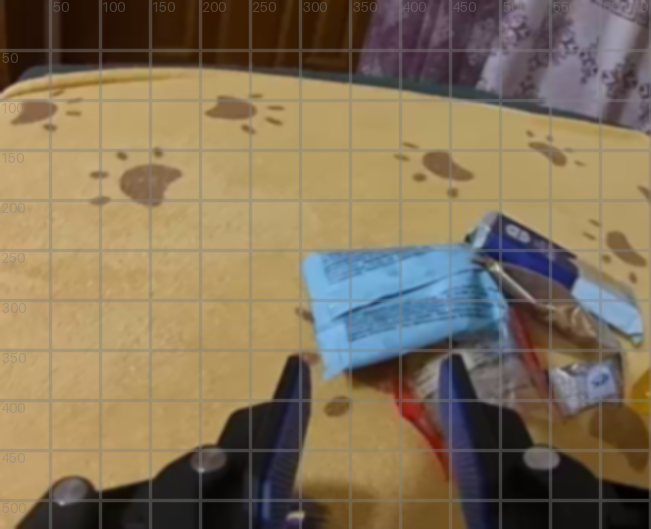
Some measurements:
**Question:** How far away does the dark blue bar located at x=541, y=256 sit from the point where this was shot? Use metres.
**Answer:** 0.258 metres.

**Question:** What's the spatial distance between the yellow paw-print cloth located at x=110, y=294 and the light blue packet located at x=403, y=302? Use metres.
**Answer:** 0.142 metres.

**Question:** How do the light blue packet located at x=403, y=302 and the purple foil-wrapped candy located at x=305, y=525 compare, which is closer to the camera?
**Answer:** The purple foil-wrapped candy.

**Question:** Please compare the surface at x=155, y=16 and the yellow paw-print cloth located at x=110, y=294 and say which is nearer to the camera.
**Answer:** The yellow paw-print cloth located at x=110, y=294.

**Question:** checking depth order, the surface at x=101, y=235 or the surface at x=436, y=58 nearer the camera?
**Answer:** The surface at x=101, y=235.

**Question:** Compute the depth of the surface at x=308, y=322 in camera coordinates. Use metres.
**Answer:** 0.230 metres.

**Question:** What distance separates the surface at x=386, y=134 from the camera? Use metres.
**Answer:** 0.384 metres.

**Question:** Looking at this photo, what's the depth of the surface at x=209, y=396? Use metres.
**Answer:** 0.192 metres.

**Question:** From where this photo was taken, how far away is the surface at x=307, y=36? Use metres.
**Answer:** 1.141 metres.

